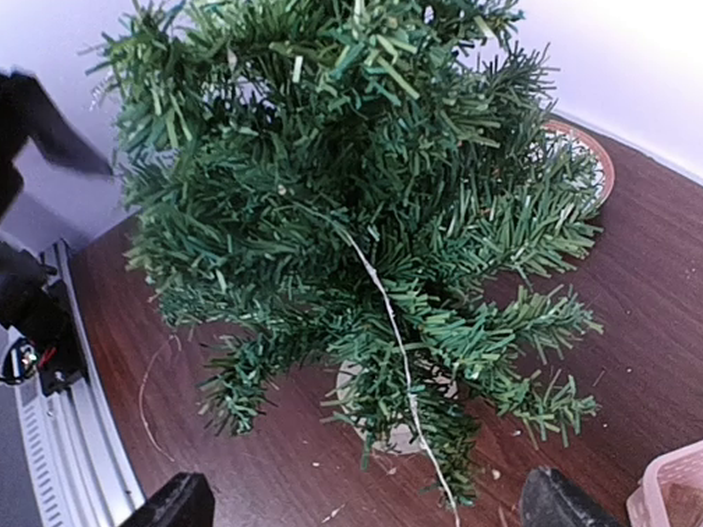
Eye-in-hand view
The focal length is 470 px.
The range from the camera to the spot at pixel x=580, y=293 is 42.8cm.
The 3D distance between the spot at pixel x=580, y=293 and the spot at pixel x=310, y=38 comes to 39.6cm.
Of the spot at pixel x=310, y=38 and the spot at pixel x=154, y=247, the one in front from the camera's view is the spot at pixel x=310, y=38.
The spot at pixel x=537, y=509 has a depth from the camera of 8.9cm.
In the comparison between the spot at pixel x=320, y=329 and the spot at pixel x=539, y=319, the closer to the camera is the spot at pixel x=539, y=319.
